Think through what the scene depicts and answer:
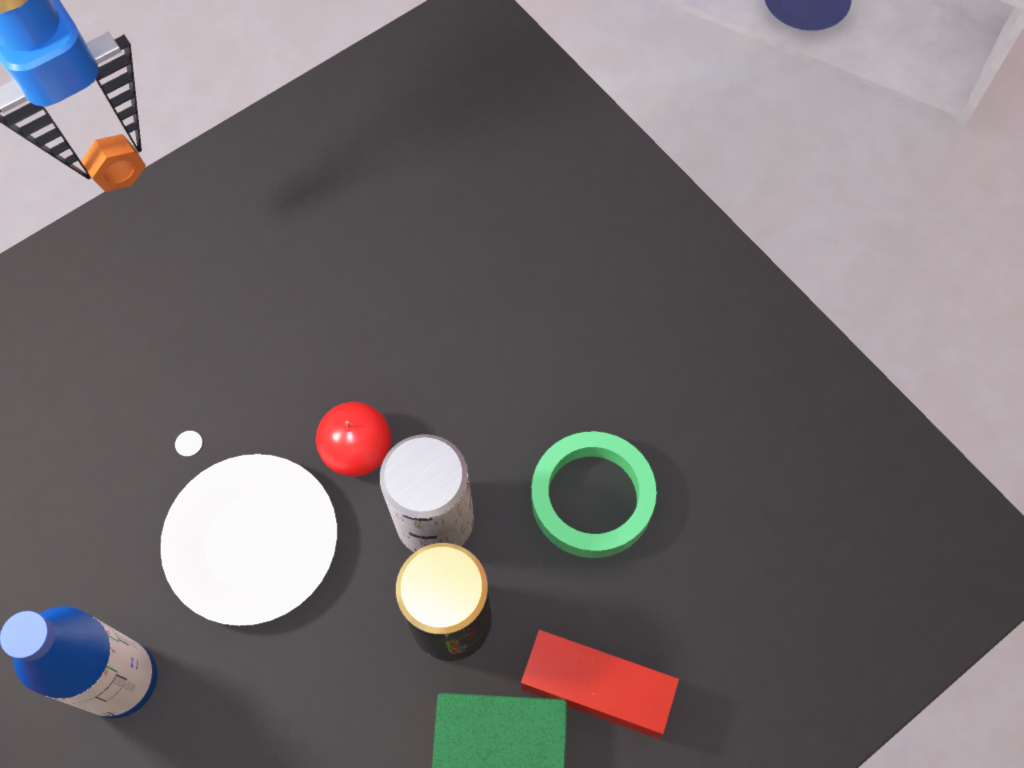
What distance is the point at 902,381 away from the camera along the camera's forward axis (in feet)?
6.179

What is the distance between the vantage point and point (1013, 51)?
7.068ft

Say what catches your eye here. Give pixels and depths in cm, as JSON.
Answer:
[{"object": "coin", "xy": [188, 443], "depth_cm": 97.6}, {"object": "nut", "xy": [113, 162], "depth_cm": 87.2}]

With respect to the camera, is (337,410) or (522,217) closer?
(337,410)

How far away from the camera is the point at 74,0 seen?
7.301 ft

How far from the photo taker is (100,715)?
878mm

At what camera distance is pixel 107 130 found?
2101 mm

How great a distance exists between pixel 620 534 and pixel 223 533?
0.332 meters

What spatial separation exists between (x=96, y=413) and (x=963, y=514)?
2.473 feet

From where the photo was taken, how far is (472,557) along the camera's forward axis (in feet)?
2.666

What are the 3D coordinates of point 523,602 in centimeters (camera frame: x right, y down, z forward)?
(0.9, 17.9, 92.0)

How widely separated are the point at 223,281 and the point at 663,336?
40.9cm

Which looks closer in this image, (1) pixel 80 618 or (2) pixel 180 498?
(1) pixel 80 618

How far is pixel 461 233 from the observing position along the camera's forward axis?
3.475 feet

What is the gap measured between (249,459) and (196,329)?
14.9cm

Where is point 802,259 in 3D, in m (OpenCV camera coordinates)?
(0.512, -0.220, 1.978)

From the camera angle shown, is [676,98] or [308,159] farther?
[676,98]

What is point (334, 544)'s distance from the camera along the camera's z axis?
3.017 ft
